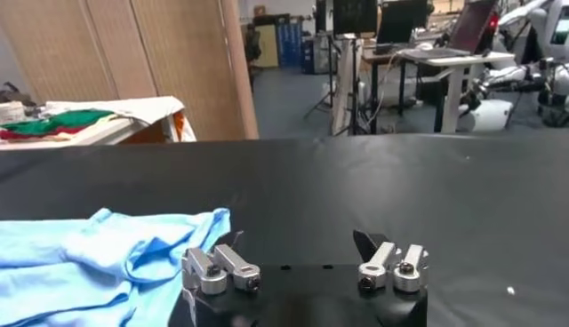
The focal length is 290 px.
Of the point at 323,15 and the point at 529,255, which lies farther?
the point at 323,15

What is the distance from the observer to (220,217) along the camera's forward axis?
37.1 cm

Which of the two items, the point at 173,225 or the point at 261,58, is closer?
the point at 173,225

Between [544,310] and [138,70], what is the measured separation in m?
2.101

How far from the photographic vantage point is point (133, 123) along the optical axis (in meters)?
1.025

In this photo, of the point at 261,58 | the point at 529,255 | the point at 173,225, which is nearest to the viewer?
the point at 529,255

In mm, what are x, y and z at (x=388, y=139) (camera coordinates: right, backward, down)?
(201, -570, -56)

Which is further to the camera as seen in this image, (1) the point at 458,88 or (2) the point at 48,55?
(2) the point at 48,55

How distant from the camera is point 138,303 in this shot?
268 mm

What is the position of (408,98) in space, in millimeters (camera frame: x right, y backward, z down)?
(1484, -3532, -854)

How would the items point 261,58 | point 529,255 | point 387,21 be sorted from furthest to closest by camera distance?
point 261,58 → point 387,21 → point 529,255

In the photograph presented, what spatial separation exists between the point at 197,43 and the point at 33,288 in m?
1.778

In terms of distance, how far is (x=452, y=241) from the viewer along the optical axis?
0.315 m

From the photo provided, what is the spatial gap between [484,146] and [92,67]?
235.3 cm

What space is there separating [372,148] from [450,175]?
0.148 meters

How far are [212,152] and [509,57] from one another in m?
1.411

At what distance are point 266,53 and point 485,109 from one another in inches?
184.19

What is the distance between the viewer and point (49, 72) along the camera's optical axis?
1.934m

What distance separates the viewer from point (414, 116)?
3.093m

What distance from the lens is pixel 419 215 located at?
360 mm

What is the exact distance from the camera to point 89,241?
1.054 feet

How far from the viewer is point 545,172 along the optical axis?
1.350ft

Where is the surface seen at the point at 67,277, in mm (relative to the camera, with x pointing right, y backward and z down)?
(-223, -294, 111)
